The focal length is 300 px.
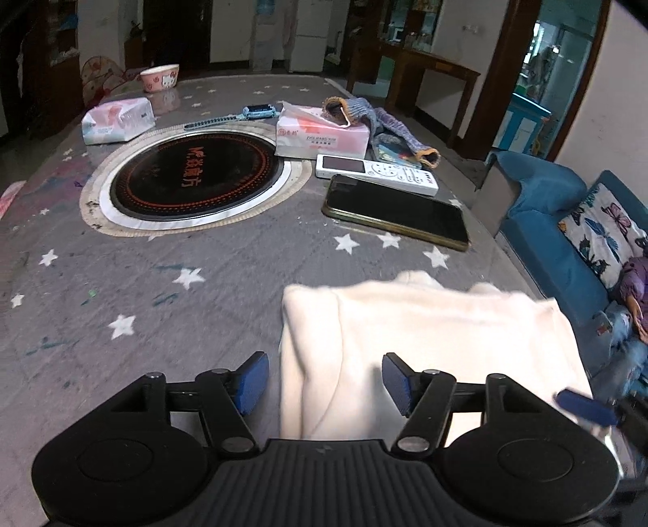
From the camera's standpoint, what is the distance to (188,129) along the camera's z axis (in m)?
0.42

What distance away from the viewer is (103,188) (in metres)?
0.29

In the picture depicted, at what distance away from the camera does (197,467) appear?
0.05 metres

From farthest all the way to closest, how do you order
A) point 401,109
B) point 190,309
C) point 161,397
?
point 401,109 → point 190,309 → point 161,397

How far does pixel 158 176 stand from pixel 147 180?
0.048 feet

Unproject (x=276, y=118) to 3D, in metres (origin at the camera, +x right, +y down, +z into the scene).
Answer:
(-0.087, -0.294, 0.467)

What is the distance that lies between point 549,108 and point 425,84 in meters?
1.70

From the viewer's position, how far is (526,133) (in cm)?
235.4

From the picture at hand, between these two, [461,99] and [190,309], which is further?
[461,99]

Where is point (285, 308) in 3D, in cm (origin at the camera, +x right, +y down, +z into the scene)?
(-2.6, 1.5, 19.6)

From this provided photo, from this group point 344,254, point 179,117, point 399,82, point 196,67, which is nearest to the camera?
point 344,254

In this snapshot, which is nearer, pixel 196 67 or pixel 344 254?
pixel 344 254

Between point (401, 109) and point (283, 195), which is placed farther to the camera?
point (401, 109)

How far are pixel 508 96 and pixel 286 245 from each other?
2.60 m

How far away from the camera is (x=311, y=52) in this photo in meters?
3.29

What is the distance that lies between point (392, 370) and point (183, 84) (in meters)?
0.88

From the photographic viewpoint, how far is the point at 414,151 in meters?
0.37

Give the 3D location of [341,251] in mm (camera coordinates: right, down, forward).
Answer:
(14, -30, 268)

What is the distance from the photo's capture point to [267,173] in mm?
345

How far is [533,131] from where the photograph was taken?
2350 millimetres

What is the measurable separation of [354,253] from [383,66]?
14.046 ft

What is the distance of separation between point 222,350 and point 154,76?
78.0 cm

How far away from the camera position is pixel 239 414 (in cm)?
7.3
